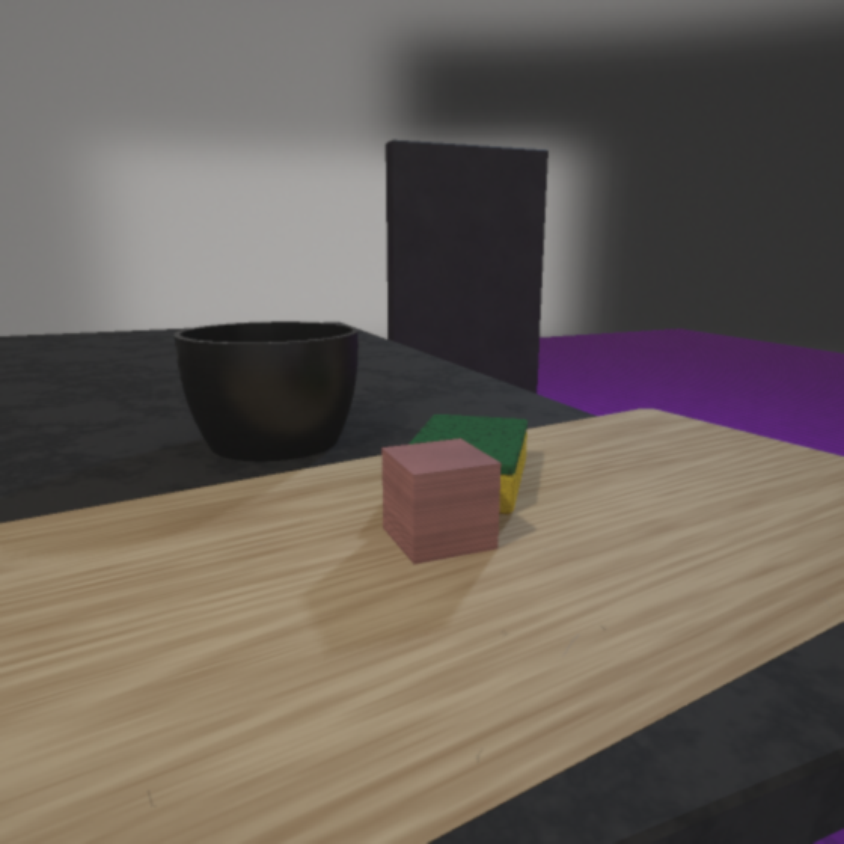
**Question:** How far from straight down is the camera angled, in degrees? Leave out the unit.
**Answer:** 75

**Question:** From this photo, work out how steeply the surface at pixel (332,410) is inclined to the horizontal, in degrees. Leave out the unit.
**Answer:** 75

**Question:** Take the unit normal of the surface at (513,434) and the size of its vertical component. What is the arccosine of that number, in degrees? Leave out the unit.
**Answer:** 1

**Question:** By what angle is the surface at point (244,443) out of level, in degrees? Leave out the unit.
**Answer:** 68

